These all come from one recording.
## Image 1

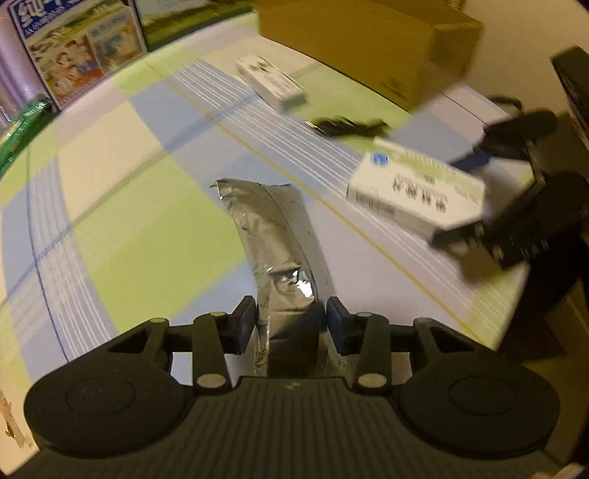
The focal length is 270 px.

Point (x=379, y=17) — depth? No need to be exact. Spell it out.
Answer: Twenty-three centimetres.
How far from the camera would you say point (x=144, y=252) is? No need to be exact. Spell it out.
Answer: Twenty-three centimetres.
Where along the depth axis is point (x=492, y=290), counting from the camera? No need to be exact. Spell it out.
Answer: Twenty centimetres.
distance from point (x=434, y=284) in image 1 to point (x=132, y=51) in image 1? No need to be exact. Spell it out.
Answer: Sixty-two centimetres.
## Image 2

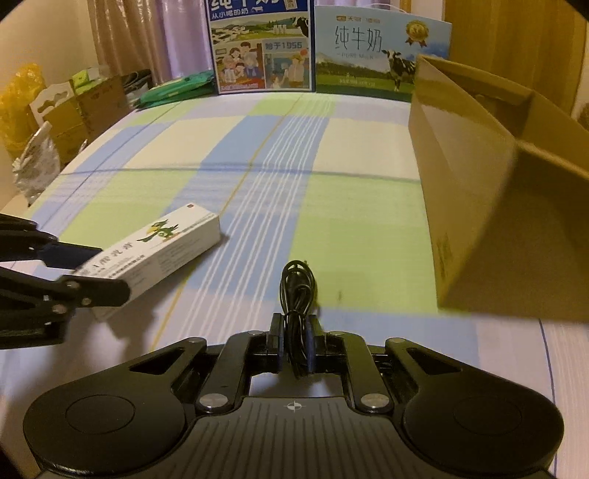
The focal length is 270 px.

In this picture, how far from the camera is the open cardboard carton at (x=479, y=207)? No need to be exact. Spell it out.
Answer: Twelve centimetres.
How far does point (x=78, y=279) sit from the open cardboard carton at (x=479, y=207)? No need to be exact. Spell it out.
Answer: Twenty-two centimetres.
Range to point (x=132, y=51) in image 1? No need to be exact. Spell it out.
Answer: Thirty-nine centimetres.
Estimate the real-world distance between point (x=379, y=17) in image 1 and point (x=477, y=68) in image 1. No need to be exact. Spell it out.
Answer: Seventy-two centimetres.
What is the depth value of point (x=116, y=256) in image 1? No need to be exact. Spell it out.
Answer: Twenty-three centimetres.
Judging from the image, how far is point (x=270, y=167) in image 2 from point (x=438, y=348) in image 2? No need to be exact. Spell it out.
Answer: Twenty-six centimetres.
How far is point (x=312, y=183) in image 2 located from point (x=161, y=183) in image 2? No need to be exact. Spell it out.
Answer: Nineteen centimetres.
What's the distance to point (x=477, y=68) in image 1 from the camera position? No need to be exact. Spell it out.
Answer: Sixty-three centimetres.
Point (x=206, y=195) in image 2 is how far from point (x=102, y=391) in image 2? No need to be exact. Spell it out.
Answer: Twenty-six centimetres.
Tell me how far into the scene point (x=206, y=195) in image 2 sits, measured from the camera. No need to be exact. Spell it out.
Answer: Twenty-eight centimetres.
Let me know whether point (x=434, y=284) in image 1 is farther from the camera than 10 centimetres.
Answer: Yes.
